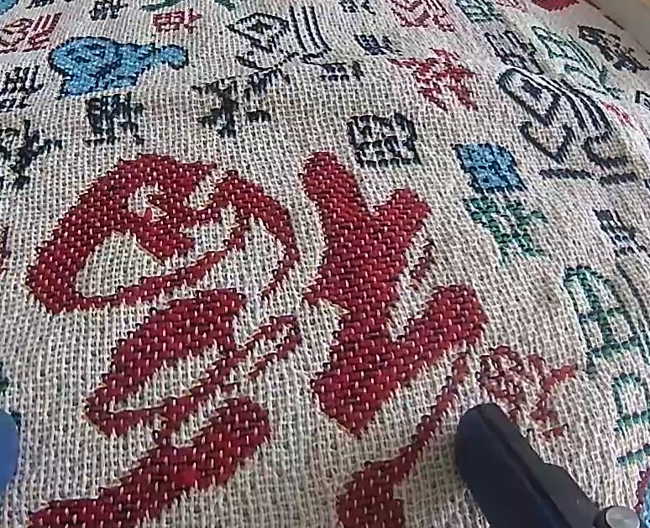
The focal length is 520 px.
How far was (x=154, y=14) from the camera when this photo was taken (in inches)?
8.22

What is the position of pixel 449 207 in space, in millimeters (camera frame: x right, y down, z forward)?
(39, -17, 157)

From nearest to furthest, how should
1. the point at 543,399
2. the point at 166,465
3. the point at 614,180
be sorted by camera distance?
the point at 166,465
the point at 543,399
the point at 614,180

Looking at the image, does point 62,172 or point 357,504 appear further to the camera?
point 62,172

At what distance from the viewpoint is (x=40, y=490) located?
92 millimetres

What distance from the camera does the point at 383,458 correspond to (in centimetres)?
11.0

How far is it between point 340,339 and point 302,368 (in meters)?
0.012

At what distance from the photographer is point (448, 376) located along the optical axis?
124 mm

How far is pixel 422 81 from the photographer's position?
17.7 cm

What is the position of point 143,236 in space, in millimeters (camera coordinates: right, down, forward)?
(-50, -8, 136)

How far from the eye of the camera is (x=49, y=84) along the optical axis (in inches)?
6.85

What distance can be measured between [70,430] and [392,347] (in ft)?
0.259

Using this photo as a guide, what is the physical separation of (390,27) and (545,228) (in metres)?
0.125

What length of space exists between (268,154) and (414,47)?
0.097 meters

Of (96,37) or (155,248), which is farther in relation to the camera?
(96,37)

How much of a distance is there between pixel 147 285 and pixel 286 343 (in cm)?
3.9

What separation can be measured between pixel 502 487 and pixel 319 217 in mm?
88

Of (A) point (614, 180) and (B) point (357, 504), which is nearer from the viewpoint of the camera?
(B) point (357, 504)

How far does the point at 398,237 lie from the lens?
14.8 centimetres

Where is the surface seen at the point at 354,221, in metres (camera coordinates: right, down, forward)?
(0.009, -0.012, 0.148)

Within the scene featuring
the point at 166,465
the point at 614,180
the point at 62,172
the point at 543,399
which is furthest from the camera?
the point at 614,180

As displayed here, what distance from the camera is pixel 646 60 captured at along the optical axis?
256 mm

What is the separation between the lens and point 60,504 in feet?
0.301
